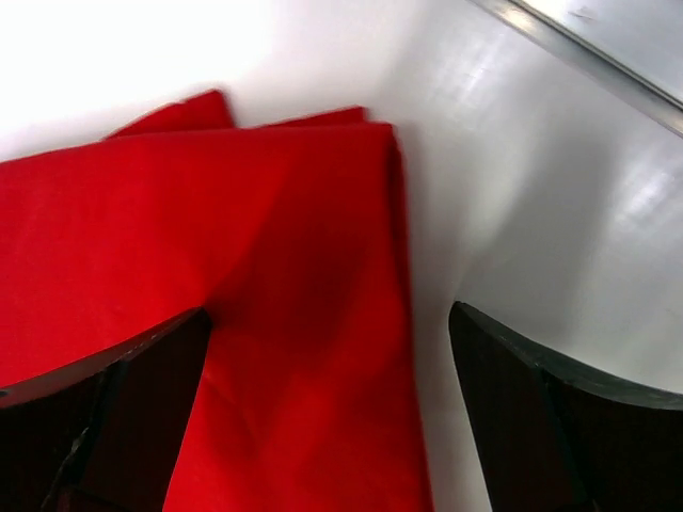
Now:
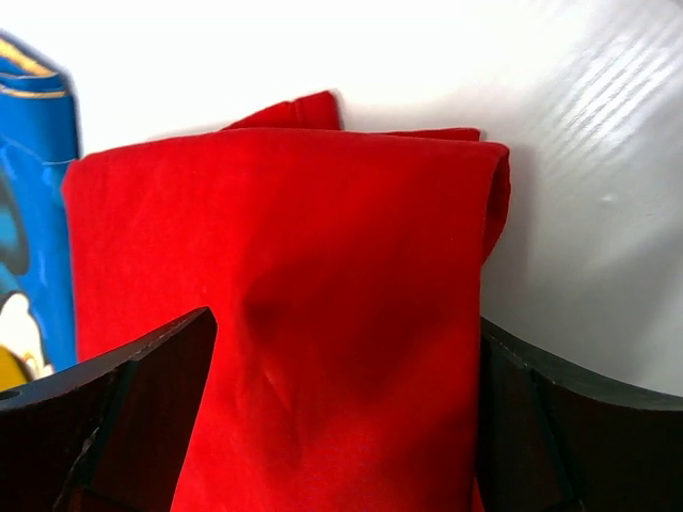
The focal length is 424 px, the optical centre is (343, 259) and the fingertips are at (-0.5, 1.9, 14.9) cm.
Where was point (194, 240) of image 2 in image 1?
[97, 259]
